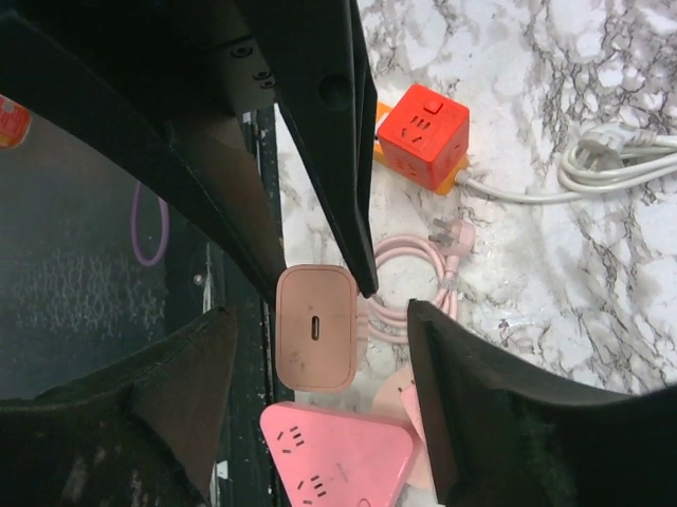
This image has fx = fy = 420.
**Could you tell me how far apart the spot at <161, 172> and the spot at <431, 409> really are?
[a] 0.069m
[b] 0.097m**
b

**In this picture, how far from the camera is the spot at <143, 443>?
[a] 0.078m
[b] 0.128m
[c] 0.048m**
a

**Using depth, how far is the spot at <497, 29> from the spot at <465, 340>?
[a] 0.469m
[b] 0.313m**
a

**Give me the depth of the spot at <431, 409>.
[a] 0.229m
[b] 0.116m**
b

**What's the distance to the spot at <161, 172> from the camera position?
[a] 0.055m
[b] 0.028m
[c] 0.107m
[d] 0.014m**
c

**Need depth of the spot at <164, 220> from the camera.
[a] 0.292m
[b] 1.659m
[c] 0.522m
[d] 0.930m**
c

